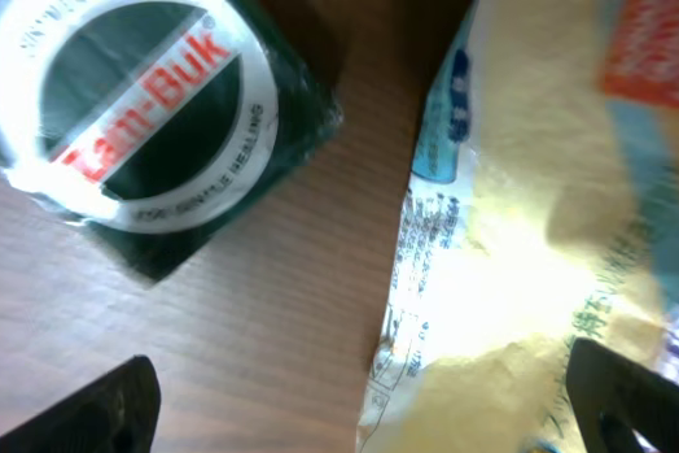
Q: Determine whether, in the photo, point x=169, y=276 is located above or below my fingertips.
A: above
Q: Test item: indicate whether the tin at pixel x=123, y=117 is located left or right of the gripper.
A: left
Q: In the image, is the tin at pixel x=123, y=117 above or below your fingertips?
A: above
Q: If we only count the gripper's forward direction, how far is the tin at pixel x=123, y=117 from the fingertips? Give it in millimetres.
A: approximately 20 mm
